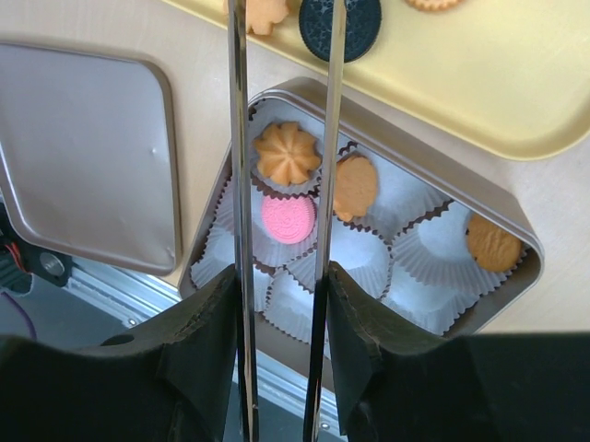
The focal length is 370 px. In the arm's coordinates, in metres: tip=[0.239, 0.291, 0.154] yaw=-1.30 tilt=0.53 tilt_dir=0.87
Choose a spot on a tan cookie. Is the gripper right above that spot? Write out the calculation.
Tan cookie: pixel (496, 249)
Where the gripper would land: (335, 191)
Offset right in the picture ≈ 0.100 m
Offset up in the picture ≈ -0.027 m
Picture right, in the arm's axes = (cos(yaw), sin(yaw)) = (cos(-1.30), sin(-1.30)) = (0.267, -0.964)
Picture up, in the arm's axes = (-sin(yaw), cos(yaw)) = (0.964, 0.267)
Move = offset right · picture right + offset up · picture up = 0.100 · (0.267, -0.964) + (-0.027) · (0.964, 0.267) = (0.001, -0.104) m
Target = tip + move = (0.239, 0.291) + (0.001, -0.104) = (0.240, 0.187) m
Distance to move = √(0.001² + (-0.104)²) = 0.104 m
Lined up (within 0.02 m)? 0.104 ≥ 0.02, so no
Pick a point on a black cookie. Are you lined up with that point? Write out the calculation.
Black cookie: pixel (363, 13)
Where the gripper would land: (335, 191)
Offset right in the picture ≈ 0.010 m
Offset up in the picture ≈ 0.100 m
Picture right, in the arm's axes = (cos(yaw), sin(yaw)) = (cos(-1.30), sin(-1.30)) = (0.267, -0.964)
Picture up, in the arm's axes = (-sin(yaw), cos(yaw)) = (0.964, 0.267)
Move = offset right · picture right + offset up · picture up = 0.010 · (0.267, -0.964) + 0.100 · (0.964, 0.267) = (0.099, 0.017) m
Target = tip + move = (0.239, 0.291) + (0.099, 0.017) = (0.338, 0.308) m
Distance to move = √(0.099² + 0.017²) = 0.100 m
Lined up (within 0.02 m)? 0.100 ≥ 0.02, so no
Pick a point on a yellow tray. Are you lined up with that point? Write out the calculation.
Yellow tray: pixel (494, 71)
Where the gripper would land: (335, 191)
Offset right in the picture ≈ 0.083 m
Offset up in the picture ≈ 0.070 m
Picture right, in the arm's axes = (cos(yaw), sin(yaw)) = (cos(-1.30), sin(-1.30)) = (0.267, -0.964)
Picture up, in the arm's axes = (-sin(yaw), cos(yaw)) = (0.964, 0.267)
Move = offset right · picture right + offset up · picture up = 0.083 · (0.267, -0.964) + 0.070 · (0.964, 0.267) = (0.090, -0.061) m
Target = tip + move = (0.239, 0.291) + (0.090, -0.061) = (0.329, 0.230) m
Distance to move = √(0.090² + (-0.061)²) = 0.109 m
Lined up (within 0.02 m)? 0.109 ≥ 0.02, so no
